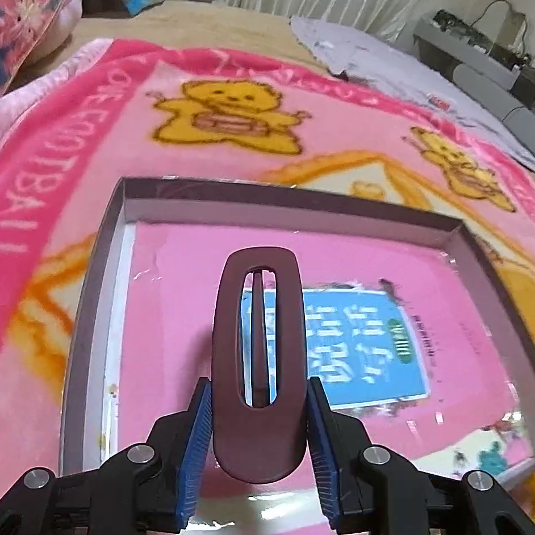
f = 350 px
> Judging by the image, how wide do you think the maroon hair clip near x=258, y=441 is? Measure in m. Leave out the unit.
0.033
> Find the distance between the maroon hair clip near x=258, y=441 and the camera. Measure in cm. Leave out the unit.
10.7
